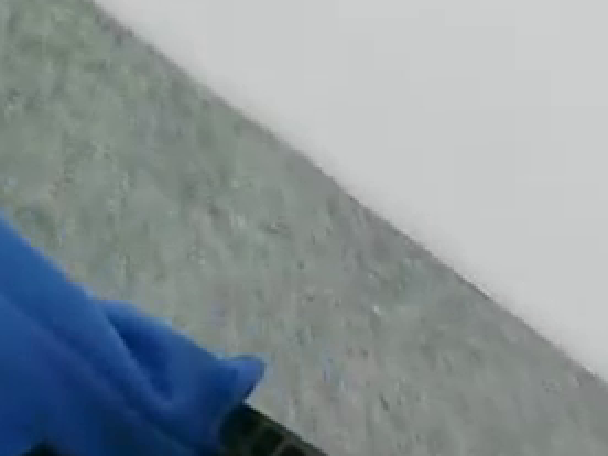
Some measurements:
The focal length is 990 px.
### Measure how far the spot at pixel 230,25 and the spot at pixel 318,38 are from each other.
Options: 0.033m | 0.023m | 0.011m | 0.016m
0.033m

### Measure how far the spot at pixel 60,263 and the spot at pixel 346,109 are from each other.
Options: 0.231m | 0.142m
0.142m

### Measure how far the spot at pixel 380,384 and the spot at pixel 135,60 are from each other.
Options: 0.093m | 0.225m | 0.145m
0.145m

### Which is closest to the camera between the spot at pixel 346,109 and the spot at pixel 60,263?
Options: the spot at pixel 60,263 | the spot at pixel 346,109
the spot at pixel 60,263

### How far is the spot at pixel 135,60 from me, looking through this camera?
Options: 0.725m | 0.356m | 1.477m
0.356m

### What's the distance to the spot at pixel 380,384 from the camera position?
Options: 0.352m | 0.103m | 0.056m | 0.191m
0.352m

